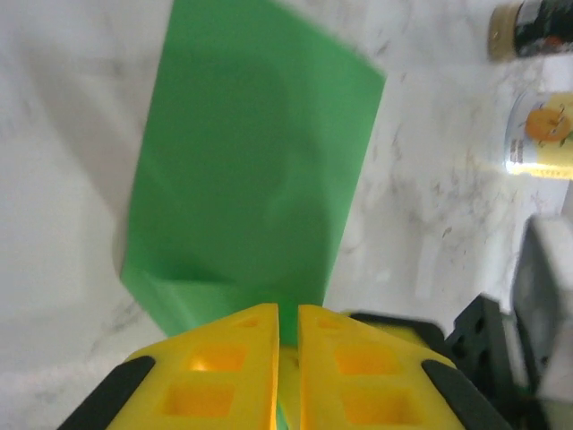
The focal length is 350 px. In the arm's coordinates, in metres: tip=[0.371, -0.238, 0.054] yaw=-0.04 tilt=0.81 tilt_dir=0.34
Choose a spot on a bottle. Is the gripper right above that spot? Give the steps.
Bottle: at (534, 27)
Going straight down, the gripper lands at: (209, 277)
Offset right in the picture ≈ 0.222 m
Offset up in the picture ≈ 0.115 m
Picture right, in the arm's axes = (cos(yaw), sin(yaw)) = (cos(-0.04), sin(-0.04)) = (0.999, -0.040)
Picture up, in the arm's axes = (-sin(yaw), cos(yaw)) = (0.040, 0.999)
Move = offset right × picture right + offset up × picture up = 0.222 × (0.999, -0.040) + 0.115 × (0.040, 0.999) = (0.226, 0.106) m
Target = tip + move = (0.371, -0.238) + (0.226, 0.106) = (0.597, -0.132) m
Length of the move = √(0.226² + 0.106²) = 0.250 m
Lined up (within 0.02 m)? 0.250 ≥ 0.02, so no
